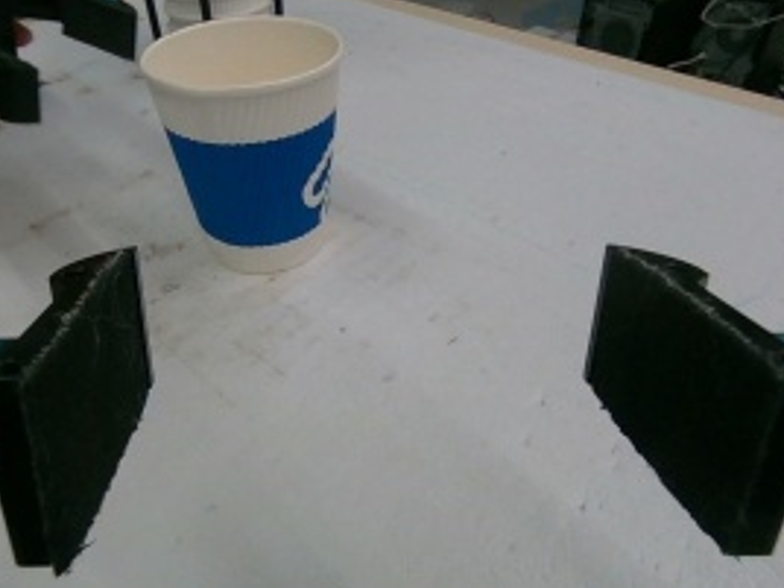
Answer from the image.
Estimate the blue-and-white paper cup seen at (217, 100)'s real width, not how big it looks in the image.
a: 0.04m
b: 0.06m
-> b
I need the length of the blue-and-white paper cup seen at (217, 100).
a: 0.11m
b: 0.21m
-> a
